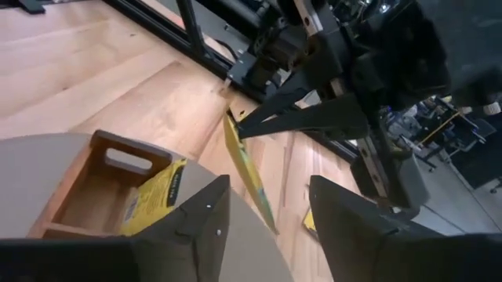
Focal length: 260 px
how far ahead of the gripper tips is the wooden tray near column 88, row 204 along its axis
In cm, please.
9.6 centimetres.
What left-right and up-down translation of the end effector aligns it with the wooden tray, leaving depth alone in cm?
15.4 centimetres to the left, 7.5 centimetres down.
